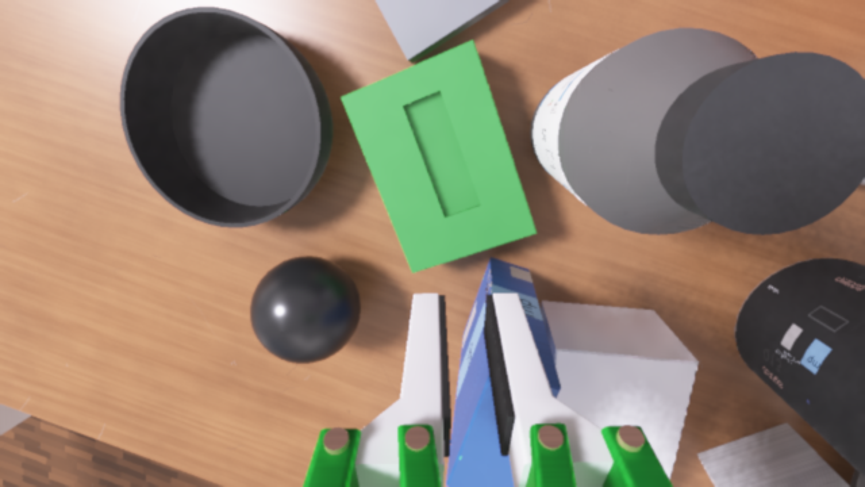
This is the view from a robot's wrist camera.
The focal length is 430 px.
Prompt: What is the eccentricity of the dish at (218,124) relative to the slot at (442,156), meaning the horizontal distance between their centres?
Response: Around 10.9 centimetres

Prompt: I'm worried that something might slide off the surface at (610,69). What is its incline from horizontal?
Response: Around 67°

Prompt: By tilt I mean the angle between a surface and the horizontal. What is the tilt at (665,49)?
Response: Around 65°

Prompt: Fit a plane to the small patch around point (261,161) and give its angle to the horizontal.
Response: Around 0°

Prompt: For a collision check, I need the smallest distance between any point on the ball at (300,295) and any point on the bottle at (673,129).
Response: Around 11.3 centimetres

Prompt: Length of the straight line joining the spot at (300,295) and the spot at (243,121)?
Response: Around 10.3 centimetres

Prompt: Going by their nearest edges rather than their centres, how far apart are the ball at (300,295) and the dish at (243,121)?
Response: Around 2.2 centimetres

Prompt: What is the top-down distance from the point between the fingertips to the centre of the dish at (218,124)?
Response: Around 13.4 centimetres

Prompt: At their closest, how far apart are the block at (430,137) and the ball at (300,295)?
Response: Around 3.4 centimetres

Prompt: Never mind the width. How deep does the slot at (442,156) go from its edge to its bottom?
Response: Around 0.4 centimetres

